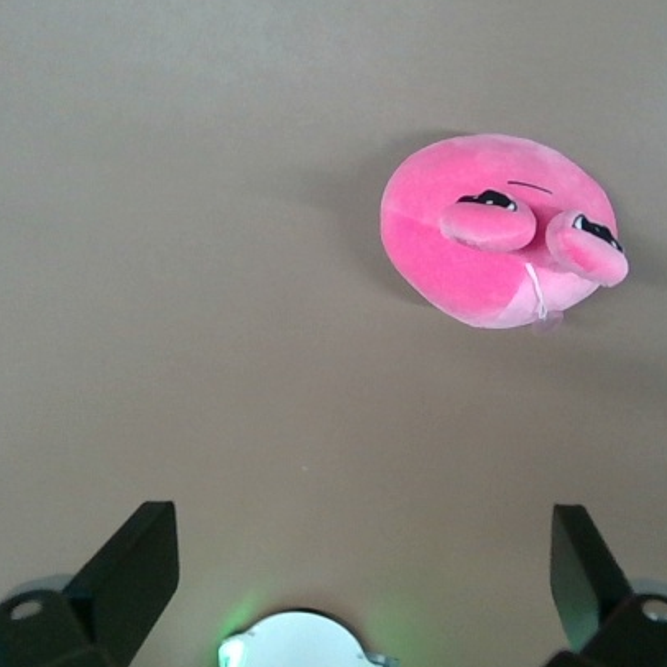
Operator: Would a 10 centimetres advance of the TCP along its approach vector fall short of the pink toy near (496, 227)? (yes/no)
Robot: Yes.
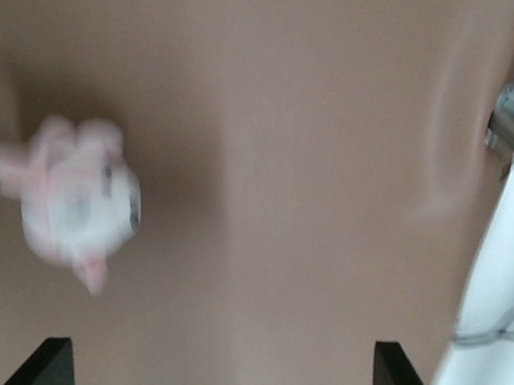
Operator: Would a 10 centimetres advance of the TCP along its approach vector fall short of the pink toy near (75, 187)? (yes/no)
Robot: Yes.
